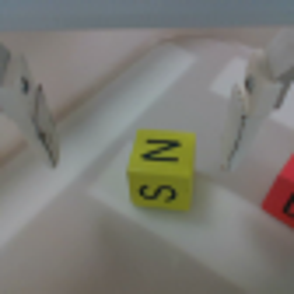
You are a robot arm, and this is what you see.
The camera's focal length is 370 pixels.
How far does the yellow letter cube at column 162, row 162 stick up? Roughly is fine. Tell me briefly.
Its top is 35 mm up.
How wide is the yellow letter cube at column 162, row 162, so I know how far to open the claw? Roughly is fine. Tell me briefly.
Roughly 32 mm.
